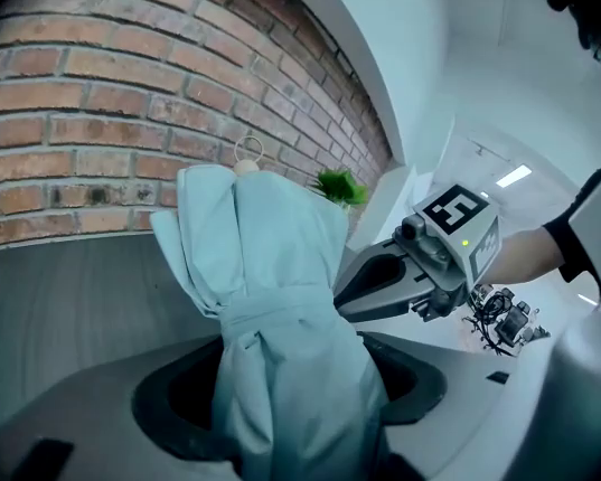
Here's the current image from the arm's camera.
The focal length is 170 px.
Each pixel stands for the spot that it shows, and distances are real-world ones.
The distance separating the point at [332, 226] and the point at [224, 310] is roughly 75 mm.
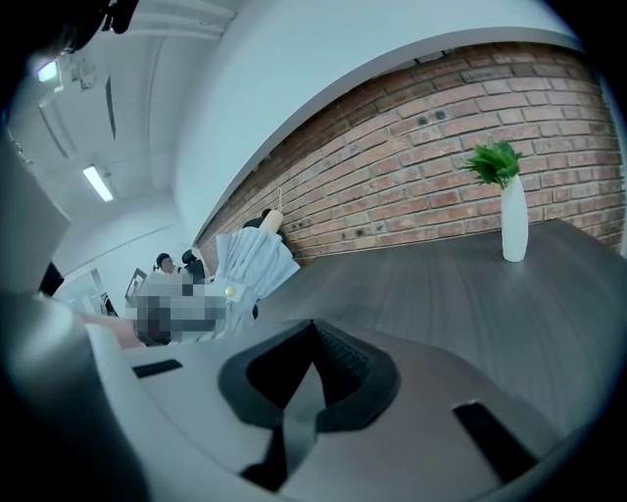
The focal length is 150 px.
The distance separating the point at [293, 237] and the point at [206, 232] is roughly 2173 mm.
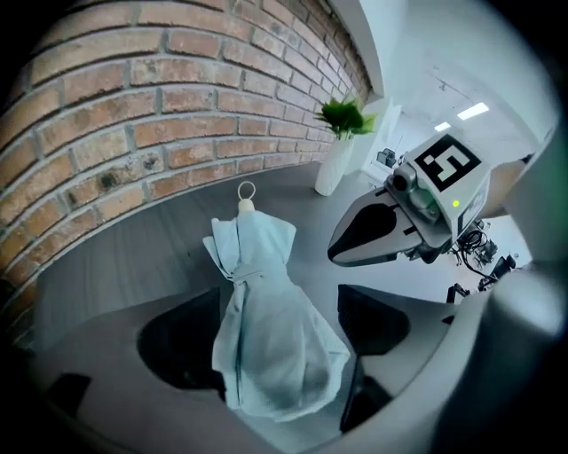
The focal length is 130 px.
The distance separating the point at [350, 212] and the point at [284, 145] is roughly 442 mm.
